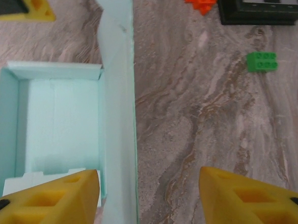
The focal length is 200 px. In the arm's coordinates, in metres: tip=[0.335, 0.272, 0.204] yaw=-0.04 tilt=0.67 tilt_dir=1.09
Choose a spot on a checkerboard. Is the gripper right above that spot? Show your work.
Checkerboard: pixel (268, 0)
Spot straight below the gripper: (105, 150)
Offset right in the picture ≈ 0.264 m
Offset up in the picture ≈ 0.239 m
Picture right, in the arm's axes = (cos(yaw), sin(yaw)) = (cos(-0.04), sin(-0.04)) = (0.999, -0.040)
Picture up, in the arm's axes = (-sin(yaw), cos(yaw)) = (0.040, 0.999)
Move = offset right × picture right + offset up × picture up = 0.264 × (0.999, -0.040) + 0.239 × (0.040, 0.999) = (0.273, 0.228) m
Target = tip + move = (0.335, 0.272) + (0.273, 0.228) = (0.608, 0.500) m
Distance to move = √(0.273² + 0.228²) = 0.356 m
Lined up (within 0.02 m)? 0.356 ≥ 0.02, so no
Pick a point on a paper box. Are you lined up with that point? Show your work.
Paper box: pixel (60, 117)
Spot straight below the gripper: (105, 150)
Offset right in the picture ≈ -0.057 m
Offset up in the picture ≈ 0.042 m
Picture right, in the arm's axes = (cos(yaw), sin(yaw)) = (cos(-0.04), sin(-0.04)) = (0.999, -0.040)
Picture up, in the arm's axes = (-sin(yaw), cos(yaw)) = (0.040, 0.999)
Move = offset right × picture right + offset up × picture up = -0.057 × (0.999, -0.040) + 0.042 × (0.040, 0.999) = (-0.055, 0.044) m
Target = tip + move = (0.335, 0.272) + (-0.055, 0.044) = (0.280, 0.316) m
Distance to move = √((-0.055)² + 0.044²) = 0.070 m
Lined up (within 0.02 m)? 0.070 ≥ 0.02, so no
